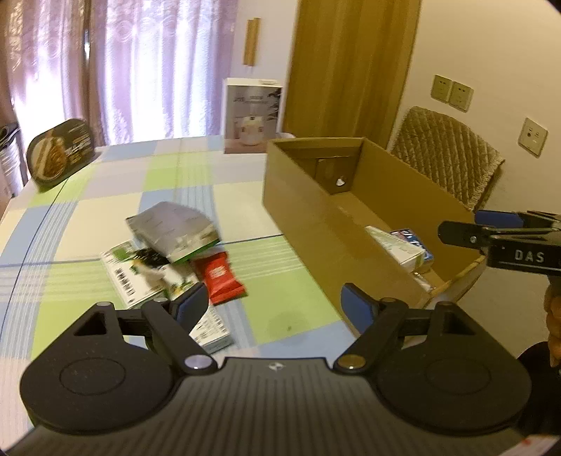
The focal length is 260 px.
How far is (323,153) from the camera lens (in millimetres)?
466

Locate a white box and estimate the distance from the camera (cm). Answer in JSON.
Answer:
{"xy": [396, 246], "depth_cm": 35.1}

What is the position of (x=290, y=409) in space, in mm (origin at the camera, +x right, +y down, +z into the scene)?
(3, 39, 45)

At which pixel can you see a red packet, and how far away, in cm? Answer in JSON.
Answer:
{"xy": [219, 279], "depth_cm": 31.7}

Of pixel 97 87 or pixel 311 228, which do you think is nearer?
pixel 311 228

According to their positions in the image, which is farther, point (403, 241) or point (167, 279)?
point (403, 241)

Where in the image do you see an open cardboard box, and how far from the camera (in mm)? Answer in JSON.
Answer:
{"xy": [308, 218], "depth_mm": 337}

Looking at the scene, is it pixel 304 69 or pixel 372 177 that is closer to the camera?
pixel 372 177

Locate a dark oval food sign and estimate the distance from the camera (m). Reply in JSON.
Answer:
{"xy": [59, 154], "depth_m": 0.441}

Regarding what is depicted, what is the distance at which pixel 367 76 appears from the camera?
2.567ft

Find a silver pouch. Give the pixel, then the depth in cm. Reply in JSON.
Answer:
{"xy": [171, 228], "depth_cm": 31.4}

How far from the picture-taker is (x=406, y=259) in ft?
1.060

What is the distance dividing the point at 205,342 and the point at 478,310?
934mm

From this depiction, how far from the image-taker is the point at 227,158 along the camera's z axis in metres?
0.629

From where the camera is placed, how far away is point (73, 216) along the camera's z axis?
1.265 feet

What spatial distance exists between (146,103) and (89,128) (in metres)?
0.931

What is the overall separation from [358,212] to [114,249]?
439mm

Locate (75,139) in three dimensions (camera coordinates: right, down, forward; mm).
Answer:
(-492, -204, 478)

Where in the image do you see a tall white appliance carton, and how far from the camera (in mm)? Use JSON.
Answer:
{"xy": [252, 116], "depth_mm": 597}

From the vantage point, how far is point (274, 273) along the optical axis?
14.22 inches

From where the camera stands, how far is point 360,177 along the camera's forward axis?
1.725 ft

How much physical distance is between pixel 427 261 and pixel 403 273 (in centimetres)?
20.7

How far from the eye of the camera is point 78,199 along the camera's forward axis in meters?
0.424
